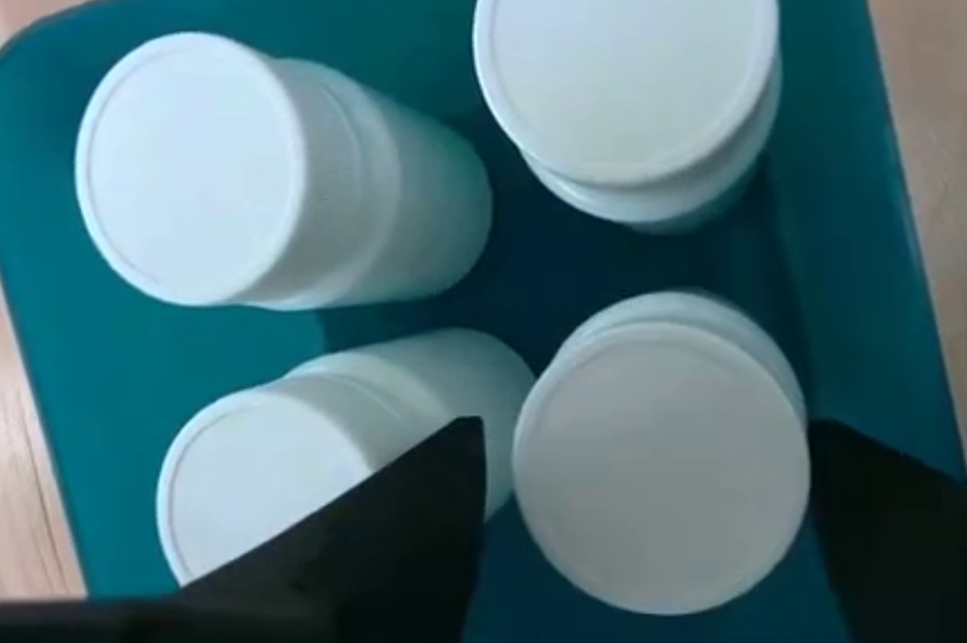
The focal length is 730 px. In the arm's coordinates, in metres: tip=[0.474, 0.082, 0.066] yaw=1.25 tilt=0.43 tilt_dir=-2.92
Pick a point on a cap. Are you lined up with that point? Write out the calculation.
Cap: at (657, 450)
Spot straight below the gripper: (649, 451)
Error right in the image ≈ 0.004 m
Error up in the image ≈ 0.004 m
Image right, in the arm's axes = (cos(yaw), sin(yaw)) = (cos(1.25), sin(1.25)) = (0.315, 0.949)
Image up, in the arm's axes = (-sin(yaw), cos(yaw)) = (-0.949, 0.315)
Move = error right × image right + error up × image up = 0.004 × (0.315, 0.949) + 0.004 × (-0.949, 0.315) = (-0.003, 0.005) m
Target = tip + move = (0.474, 0.082) + (-0.003, 0.005) = (0.471, 0.087) m
Length of the move = √((-0.003)² + 0.005²) = 0.006 m
Lined up (within 0.02 m)? 0.006 < 0.02, so yes
